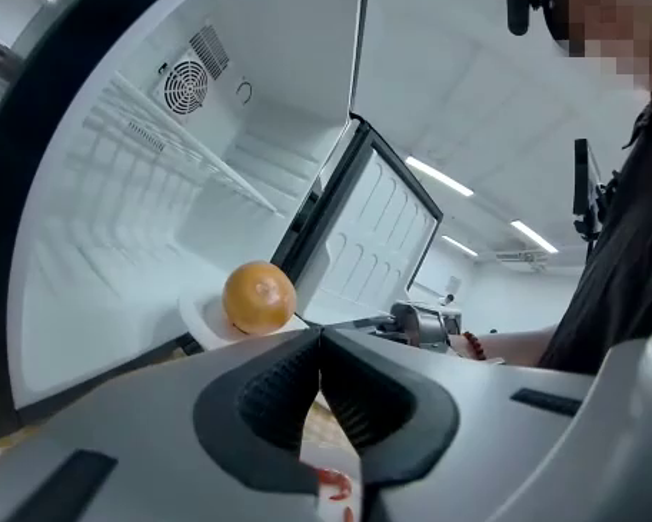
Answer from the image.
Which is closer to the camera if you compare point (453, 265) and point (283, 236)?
point (283, 236)
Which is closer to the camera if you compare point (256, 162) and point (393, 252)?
point (256, 162)
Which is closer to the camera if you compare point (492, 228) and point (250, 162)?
point (250, 162)
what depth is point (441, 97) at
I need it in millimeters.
2327
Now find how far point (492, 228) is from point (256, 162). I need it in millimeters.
6258
